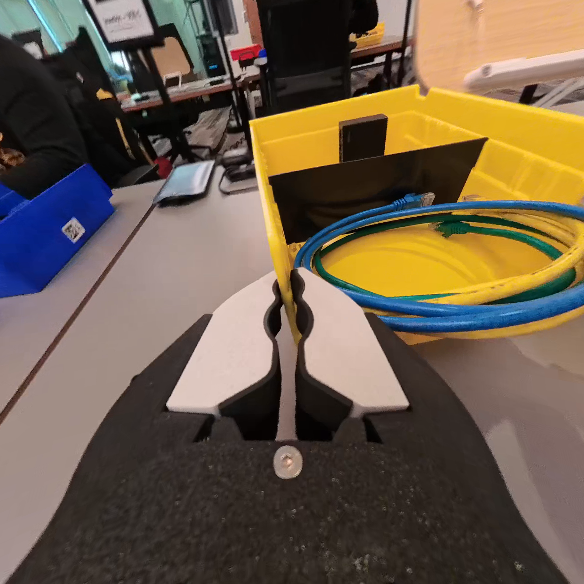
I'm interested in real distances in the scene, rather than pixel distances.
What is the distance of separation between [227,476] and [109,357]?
288 mm

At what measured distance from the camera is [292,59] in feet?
4.544

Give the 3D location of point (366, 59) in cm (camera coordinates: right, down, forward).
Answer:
(52.5, -164.9, 173.7)

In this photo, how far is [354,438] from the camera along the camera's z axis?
0.183 feet

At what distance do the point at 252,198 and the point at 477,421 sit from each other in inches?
17.80

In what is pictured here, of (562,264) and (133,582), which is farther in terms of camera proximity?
(562,264)

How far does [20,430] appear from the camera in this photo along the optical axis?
0.738ft

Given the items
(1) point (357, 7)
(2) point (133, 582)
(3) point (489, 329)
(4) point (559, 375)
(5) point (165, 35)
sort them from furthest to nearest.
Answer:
1. (5) point (165, 35)
2. (1) point (357, 7)
3. (4) point (559, 375)
4. (3) point (489, 329)
5. (2) point (133, 582)

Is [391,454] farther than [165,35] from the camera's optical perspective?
No

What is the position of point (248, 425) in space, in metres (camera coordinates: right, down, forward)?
(-0.013, 0.039, 0.072)

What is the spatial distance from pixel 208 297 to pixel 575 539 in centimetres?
33.4

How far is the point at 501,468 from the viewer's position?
15.5 cm

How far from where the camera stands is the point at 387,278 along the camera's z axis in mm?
218

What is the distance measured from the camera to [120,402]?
64 mm

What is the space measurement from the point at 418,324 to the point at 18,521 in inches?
11.91

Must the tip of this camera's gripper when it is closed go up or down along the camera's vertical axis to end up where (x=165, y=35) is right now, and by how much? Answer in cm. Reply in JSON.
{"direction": "up", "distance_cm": 189.8}

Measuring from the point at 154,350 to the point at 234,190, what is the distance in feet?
1.196

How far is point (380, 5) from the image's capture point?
3879mm

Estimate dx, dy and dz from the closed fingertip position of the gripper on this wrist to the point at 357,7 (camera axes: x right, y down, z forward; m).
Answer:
(0.361, -1.558, 1.206)

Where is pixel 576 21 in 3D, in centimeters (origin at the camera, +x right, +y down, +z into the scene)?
(35.5, -33.8, 30.5)

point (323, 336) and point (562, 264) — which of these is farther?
point (562, 264)

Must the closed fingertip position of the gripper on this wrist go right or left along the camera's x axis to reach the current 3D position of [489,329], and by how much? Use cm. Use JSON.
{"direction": "right", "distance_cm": 9.1}

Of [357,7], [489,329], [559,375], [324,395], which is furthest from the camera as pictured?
[357,7]

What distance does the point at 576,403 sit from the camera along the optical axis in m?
0.172

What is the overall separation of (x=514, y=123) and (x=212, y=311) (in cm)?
32.3

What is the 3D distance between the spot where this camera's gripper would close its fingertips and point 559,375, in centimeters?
22.1

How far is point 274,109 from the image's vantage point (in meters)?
1.543
